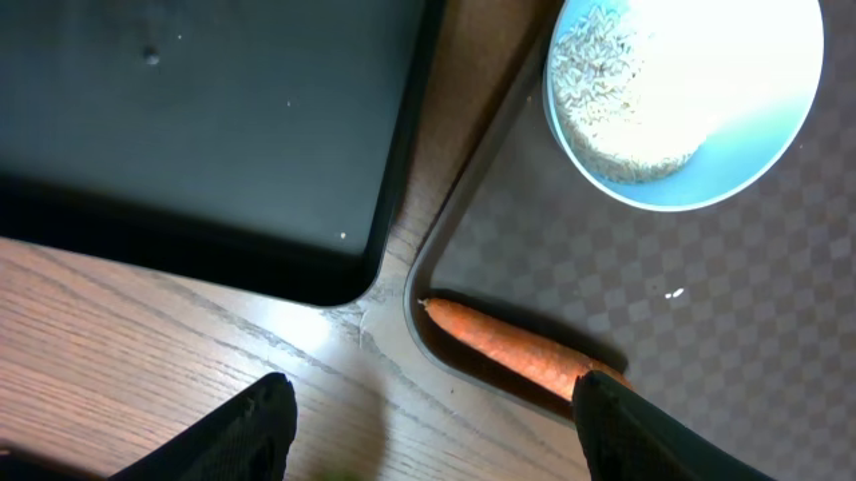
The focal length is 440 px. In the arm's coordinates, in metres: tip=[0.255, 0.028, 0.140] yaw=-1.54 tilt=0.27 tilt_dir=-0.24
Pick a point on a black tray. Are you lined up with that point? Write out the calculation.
Black tray: pixel (201, 134)
Going straight down, the gripper lands at: (409, 248)
Gap right in the image ≈ -0.106 m
Gap up in the image ≈ 0.061 m
Image right, in the arm's axes = (cos(yaw), sin(yaw)) = (cos(-1.54), sin(-1.54)) = (0.031, -1.000)
Image up, in the arm's axes = (-sin(yaw), cos(yaw)) = (1.000, 0.031)
Move = gap right × image right + gap up × image up = -0.106 × (0.031, -1.000) + 0.061 × (1.000, 0.031) = (0.058, 0.108) m
New position = tip + move = (0.255, 0.028) + (0.058, 0.108) = (0.313, 0.136) m
Distance to move = √(0.058² + 0.108²) = 0.123 m
Lined up (within 0.02 m)? 0.123 ≥ 0.02, so no
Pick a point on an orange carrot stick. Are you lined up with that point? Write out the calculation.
Orange carrot stick: pixel (515, 350)
Going straight down, the gripper lands at: (409, 248)
Gap right in the image ≈ 0.057 m
Gap up in the image ≈ -0.052 m
Image right, in the arm's axes = (cos(yaw), sin(yaw)) = (cos(-1.54), sin(-1.54)) = (0.031, -1.000)
Image up, in the arm's axes = (-sin(yaw), cos(yaw)) = (1.000, 0.031)
Move = gap right × image right + gap up × image up = 0.057 × (0.031, -1.000) + (-0.052) × (1.000, 0.031) = (-0.050, -0.059) m
New position = tip + move = (0.255, 0.028) + (-0.050, -0.059) = (0.205, -0.031) m
Distance to move = √((-0.050)² + (-0.059)²) = 0.077 m
Lined up (within 0.02 m)? 0.077 ≥ 0.02, so no
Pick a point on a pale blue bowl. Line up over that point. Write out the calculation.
Pale blue bowl: pixel (682, 92)
Going straight down, the gripper lands at: (409, 248)
Gap right in the image ≈ 0.137 m
Gap up in the image ≈ 0.085 m
Image right, in the arm's axes = (cos(yaw), sin(yaw)) = (cos(-1.54), sin(-1.54)) = (0.031, -1.000)
Image up, in the arm's axes = (-sin(yaw), cos(yaw)) = (1.000, 0.031)
Move = gap right × image right + gap up × image up = 0.137 × (0.031, -1.000) + 0.085 × (1.000, 0.031) = (0.089, -0.134) m
New position = tip + move = (0.255, 0.028) + (0.089, -0.134) = (0.344, -0.106) m
Distance to move = √(0.089² + (-0.134)²) = 0.161 m
Lined up before moving (within 0.02 m)? 0.161 ≥ 0.02, so no
